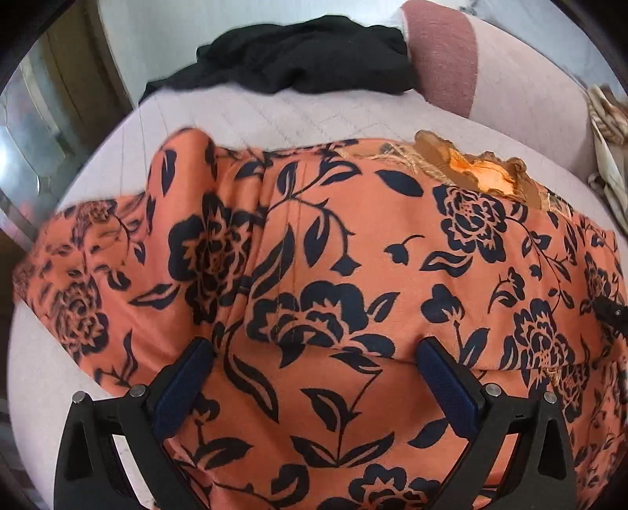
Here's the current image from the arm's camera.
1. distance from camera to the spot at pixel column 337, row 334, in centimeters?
I'd say 11.1 cm.
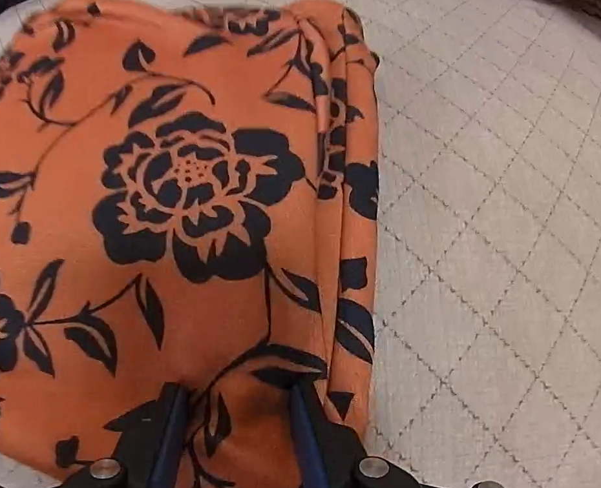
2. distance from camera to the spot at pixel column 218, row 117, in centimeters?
I'd say 12.3 cm.
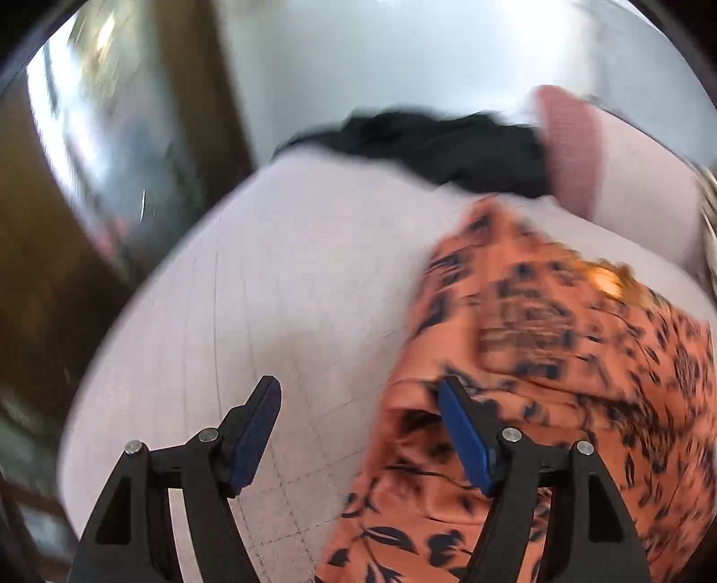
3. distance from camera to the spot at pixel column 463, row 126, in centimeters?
I'd say 33.6 cm.
